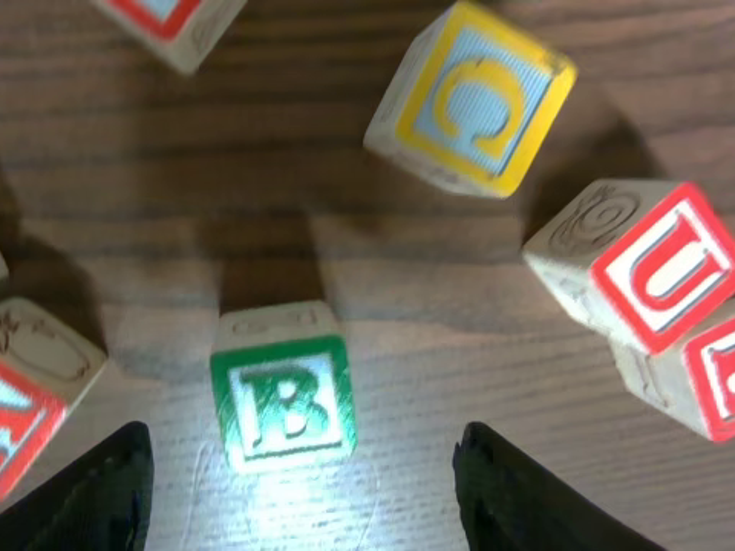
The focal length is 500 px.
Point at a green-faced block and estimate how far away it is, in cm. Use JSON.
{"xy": [282, 377], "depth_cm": 10.8}
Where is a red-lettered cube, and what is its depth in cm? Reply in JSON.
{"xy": [636, 257], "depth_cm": 11.0}
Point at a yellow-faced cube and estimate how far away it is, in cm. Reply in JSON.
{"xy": [483, 83], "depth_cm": 10.0}
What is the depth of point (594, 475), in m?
0.157
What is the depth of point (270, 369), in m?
0.108
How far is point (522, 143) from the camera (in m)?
0.103
